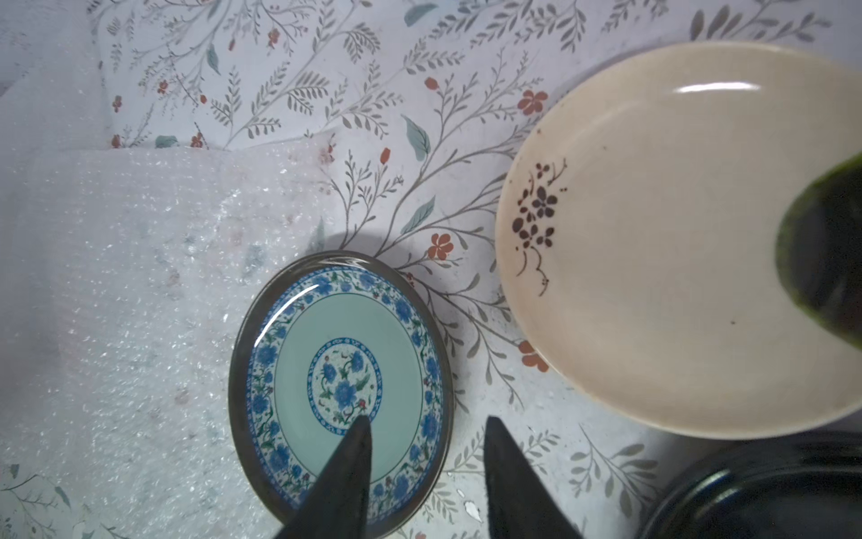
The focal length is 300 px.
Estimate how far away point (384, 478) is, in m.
0.178
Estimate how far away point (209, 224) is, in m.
0.254
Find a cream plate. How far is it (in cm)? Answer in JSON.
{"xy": [676, 256], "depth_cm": 13.9}
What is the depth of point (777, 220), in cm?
12.8
